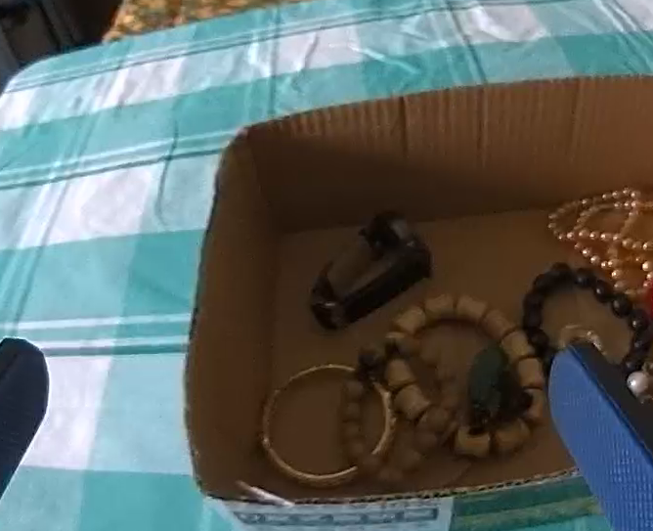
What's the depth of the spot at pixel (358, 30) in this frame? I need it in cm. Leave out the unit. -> 54.8
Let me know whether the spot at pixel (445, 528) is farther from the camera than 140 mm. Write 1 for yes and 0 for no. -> 1
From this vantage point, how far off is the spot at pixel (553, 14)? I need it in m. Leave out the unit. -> 0.521
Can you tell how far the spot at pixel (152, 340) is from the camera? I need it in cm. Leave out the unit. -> 35.2
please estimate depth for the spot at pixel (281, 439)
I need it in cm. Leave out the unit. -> 29.5
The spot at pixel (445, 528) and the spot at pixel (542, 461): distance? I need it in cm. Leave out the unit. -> 6.4
